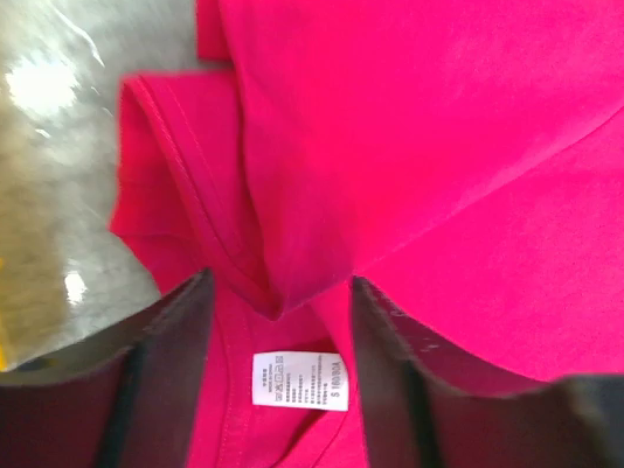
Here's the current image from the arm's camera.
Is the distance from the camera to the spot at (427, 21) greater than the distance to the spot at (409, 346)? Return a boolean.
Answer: true
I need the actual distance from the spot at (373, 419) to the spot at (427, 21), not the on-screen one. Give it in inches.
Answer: 5.6 in
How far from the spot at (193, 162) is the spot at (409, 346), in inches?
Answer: 3.7 in
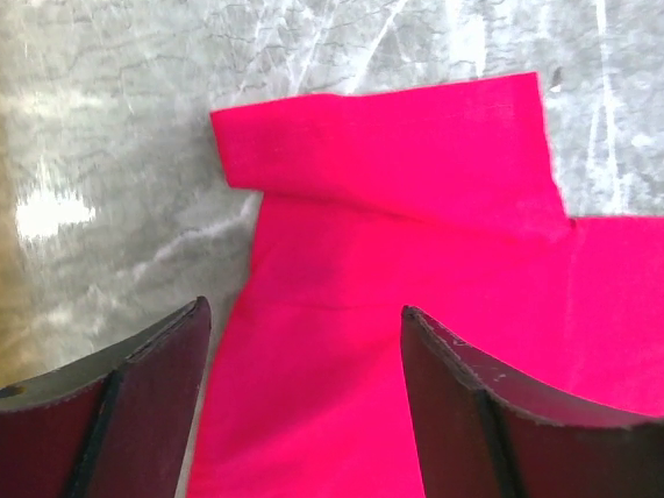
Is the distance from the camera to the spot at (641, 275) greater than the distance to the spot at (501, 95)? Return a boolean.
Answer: true
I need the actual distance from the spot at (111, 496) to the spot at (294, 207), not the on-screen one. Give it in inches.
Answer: 5.8 in
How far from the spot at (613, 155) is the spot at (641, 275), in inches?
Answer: 3.5 in
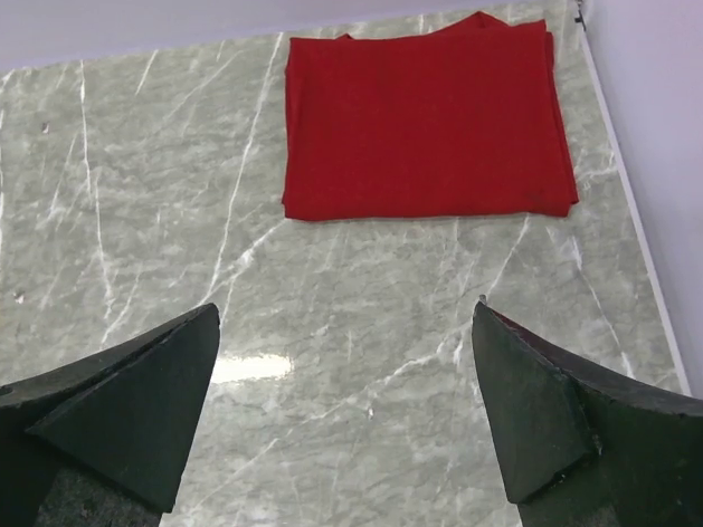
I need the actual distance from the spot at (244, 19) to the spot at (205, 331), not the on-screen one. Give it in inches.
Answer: 18.4 in
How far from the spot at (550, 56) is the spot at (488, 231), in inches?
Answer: 7.8 in
